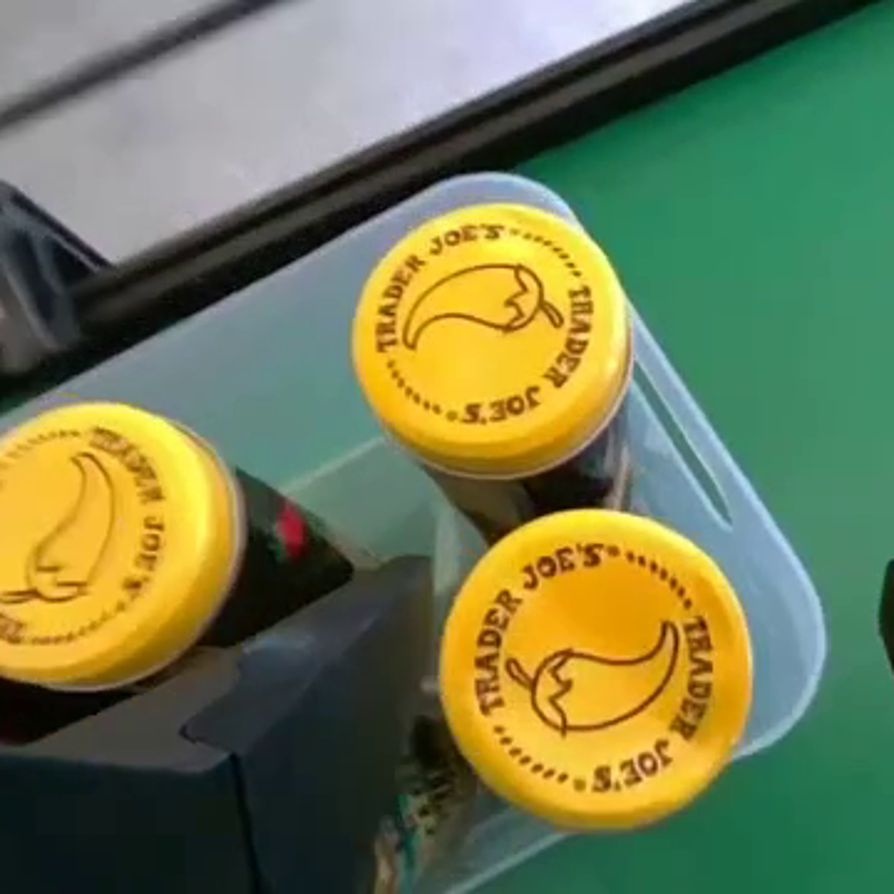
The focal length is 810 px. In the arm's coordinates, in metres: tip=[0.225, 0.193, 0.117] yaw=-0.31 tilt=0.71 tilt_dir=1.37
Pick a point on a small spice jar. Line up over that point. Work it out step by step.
Small spice jar: at (120, 555)
Going straight down, the gripper lands at: (637, 611)
Error right in the picture: about -0.084 m
Error up in the picture: about 0.011 m
Picture right, in the arm's axes = (cos(yaw), sin(yaw)) = (cos(-0.31), sin(-0.31)) = (0.952, -0.305)
Picture up, in the arm's axes = (-sin(yaw), cos(yaw)) = (0.305, 0.952)
Move = error right * picture right + error up * picture up = -0.084 * (0.952, -0.305) + 0.011 * (0.305, 0.952) = (-0.077, 0.036) m
New position = tip + move = (0.225, 0.193) + (-0.077, 0.036) = (0.148, 0.229) m
Distance to move = sqrt((-0.077)^2 + 0.036^2) = 0.085 m
Lined up before the move (within 0.02 m)? 0.085 >= 0.02, so no
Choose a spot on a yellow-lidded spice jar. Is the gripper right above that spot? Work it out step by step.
Yellow-lidded spice jar: at (594, 659)
Going straight down, the gripper lands at: (637, 611)
Error right in the picture: about -0.006 m
Error up in the picture: about -0.007 m
Picture right, in the arm's axes = (cos(yaw), sin(yaw)) = (cos(-0.31), sin(-0.31)) = (0.952, -0.305)
Picture up, in the arm's axes = (-sin(yaw), cos(yaw)) = (0.305, 0.952)
Move = error right * picture right + error up * picture up = -0.006 * (0.952, -0.305) + (-0.007) * (0.305, 0.952) = (-0.008, -0.005) m
New position = tip + move = (0.225, 0.193) + (-0.008, -0.005) = (0.217, 0.188) m
Distance to move = sqrt((-0.008)^2 + (-0.005)^2) = 0.009 m
Lined up (within 0.02 m)? 0.009 < 0.02, so yes
